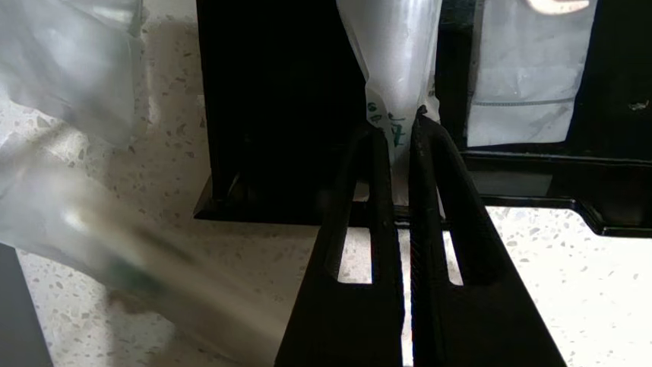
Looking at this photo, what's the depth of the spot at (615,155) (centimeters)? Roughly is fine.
18 centimeters
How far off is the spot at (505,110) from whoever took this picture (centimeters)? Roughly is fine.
17 centimeters
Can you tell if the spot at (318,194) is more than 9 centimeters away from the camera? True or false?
True
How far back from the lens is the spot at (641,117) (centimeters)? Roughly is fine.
18 centimeters
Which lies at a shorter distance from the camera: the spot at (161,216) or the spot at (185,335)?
The spot at (161,216)
